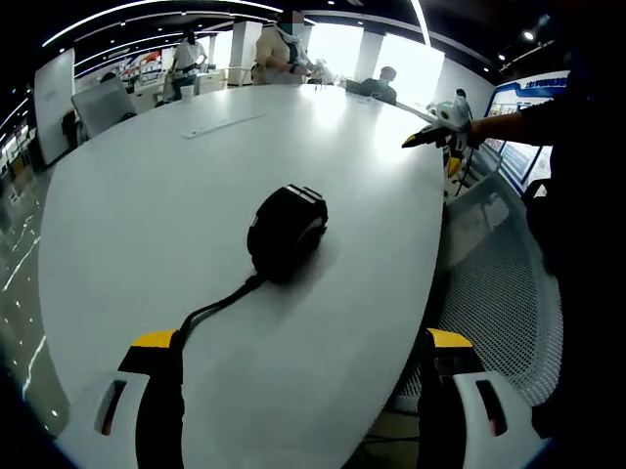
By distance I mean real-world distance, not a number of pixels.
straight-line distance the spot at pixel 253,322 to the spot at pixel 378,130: 80.1 cm
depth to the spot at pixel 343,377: 16.1 cm
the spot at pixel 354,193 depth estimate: 35.6 cm
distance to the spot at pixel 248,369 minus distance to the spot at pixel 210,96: -63.6 cm
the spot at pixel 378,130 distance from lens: 70.6 cm
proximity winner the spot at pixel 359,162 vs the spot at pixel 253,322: the spot at pixel 253,322
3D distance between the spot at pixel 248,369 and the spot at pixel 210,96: 115.6 cm
